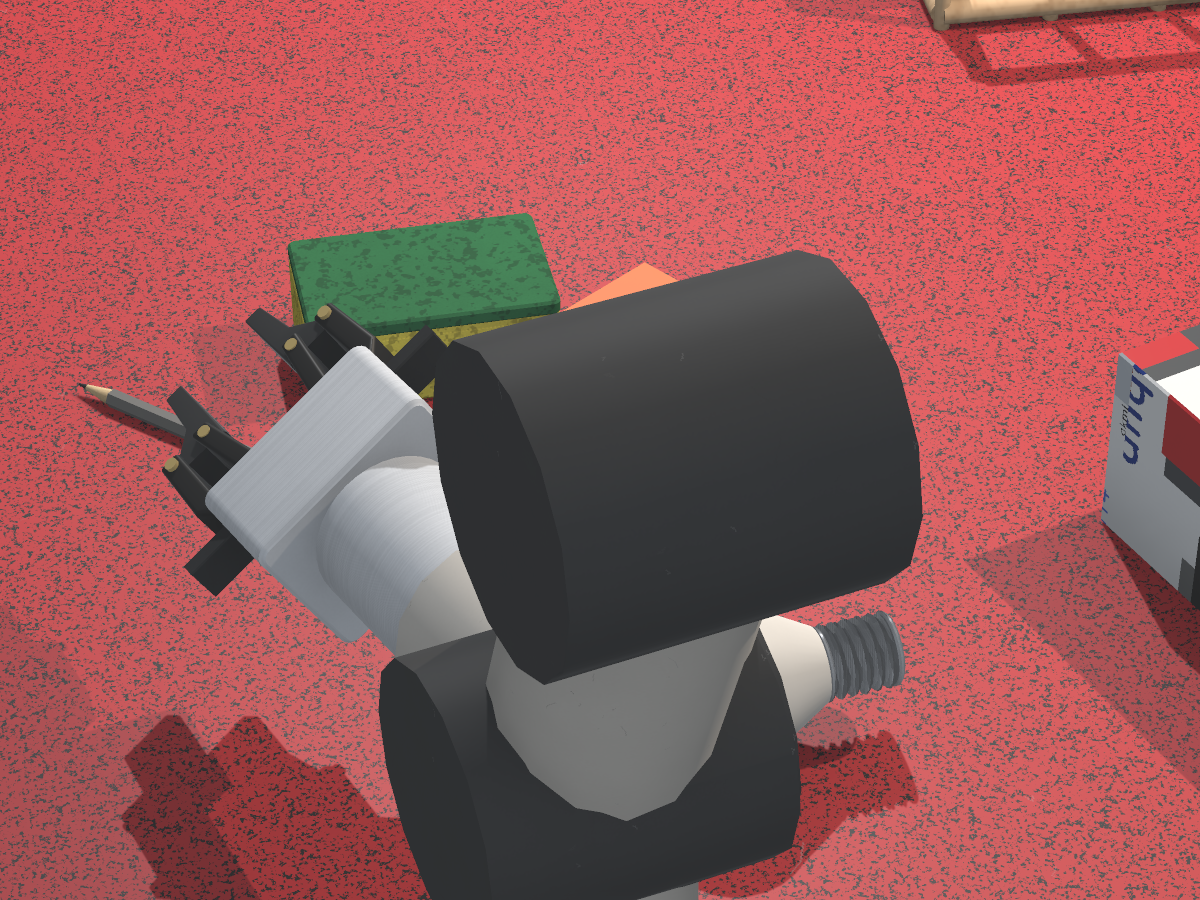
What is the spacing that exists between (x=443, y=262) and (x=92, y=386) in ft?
0.453

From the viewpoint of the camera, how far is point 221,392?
1.280 meters

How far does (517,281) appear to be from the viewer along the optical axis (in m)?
1.270

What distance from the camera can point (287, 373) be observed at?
1.289 m

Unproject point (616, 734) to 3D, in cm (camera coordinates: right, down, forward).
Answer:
(0.4, 6.7, 81.0)

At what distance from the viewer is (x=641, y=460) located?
72.2cm

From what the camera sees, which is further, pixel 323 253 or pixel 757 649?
pixel 323 253

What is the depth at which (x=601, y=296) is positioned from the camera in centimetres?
125.2

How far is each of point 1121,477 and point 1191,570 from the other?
0.043 m

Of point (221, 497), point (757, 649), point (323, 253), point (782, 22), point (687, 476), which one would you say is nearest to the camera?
point (687, 476)

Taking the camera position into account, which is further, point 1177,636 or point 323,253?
point 323,253

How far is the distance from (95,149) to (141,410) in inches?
7.49

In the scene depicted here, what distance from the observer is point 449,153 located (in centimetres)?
140.9

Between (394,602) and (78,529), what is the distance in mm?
238

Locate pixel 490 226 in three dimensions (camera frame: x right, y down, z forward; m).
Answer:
(-0.041, -0.084, 1.299)

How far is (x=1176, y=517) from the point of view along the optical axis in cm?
117.1

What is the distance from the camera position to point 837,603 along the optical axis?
1.182 metres

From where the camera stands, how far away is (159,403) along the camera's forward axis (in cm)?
127.5

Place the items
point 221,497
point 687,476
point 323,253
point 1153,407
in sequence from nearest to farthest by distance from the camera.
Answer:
point 687,476
point 221,497
point 1153,407
point 323,253

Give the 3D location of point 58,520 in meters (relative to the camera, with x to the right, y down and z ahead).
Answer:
(-0.192, 0.025, 1.221)

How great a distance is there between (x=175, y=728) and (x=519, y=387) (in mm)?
441

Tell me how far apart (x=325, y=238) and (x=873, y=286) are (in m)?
0.214
